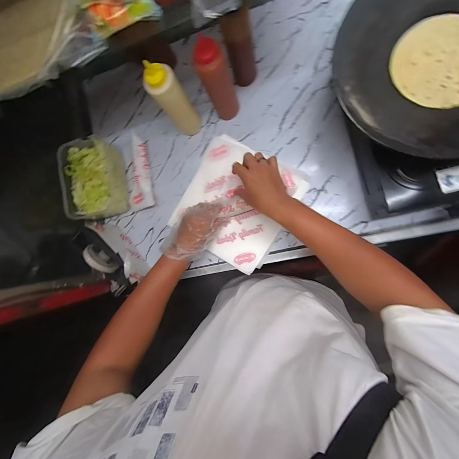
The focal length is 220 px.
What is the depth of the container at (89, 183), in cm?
58.2
